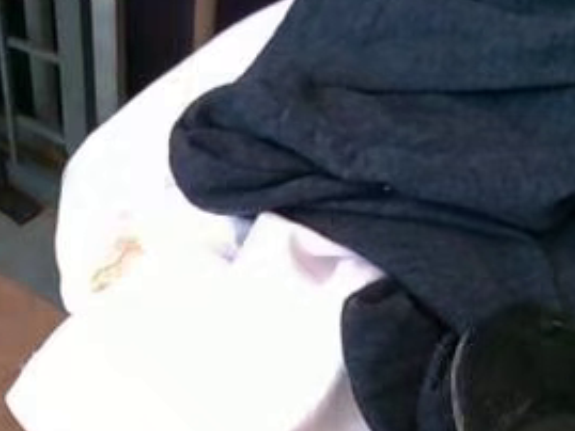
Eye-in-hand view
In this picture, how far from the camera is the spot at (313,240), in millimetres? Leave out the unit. 220
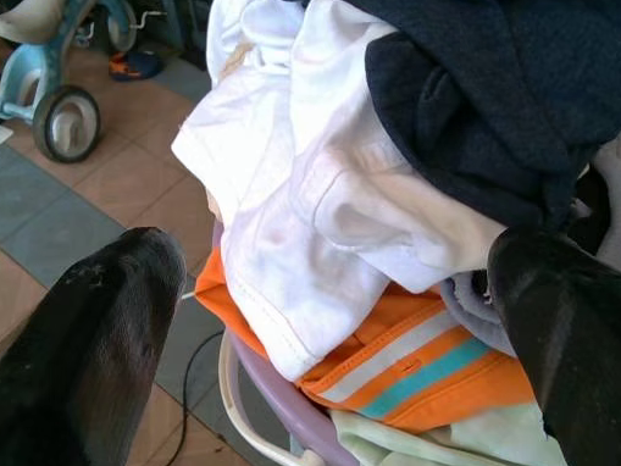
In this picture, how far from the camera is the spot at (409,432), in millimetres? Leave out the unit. 218
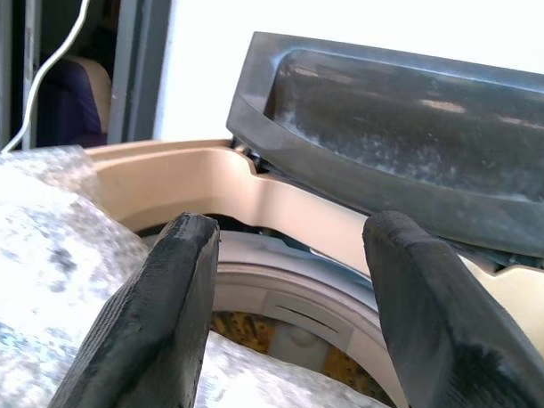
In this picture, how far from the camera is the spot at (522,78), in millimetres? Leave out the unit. 324
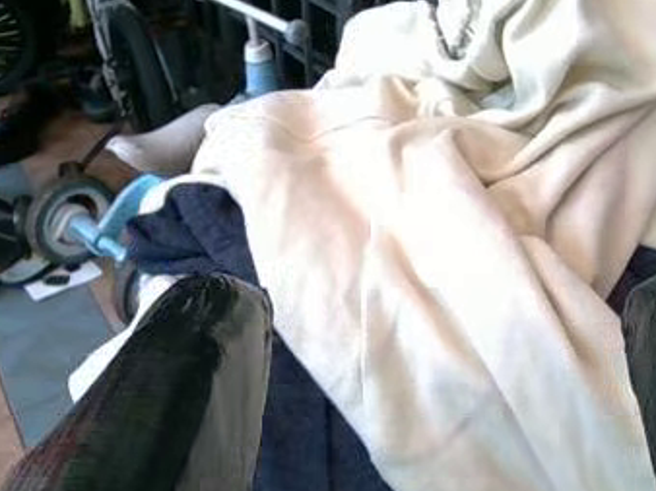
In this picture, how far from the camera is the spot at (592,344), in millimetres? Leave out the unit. 202
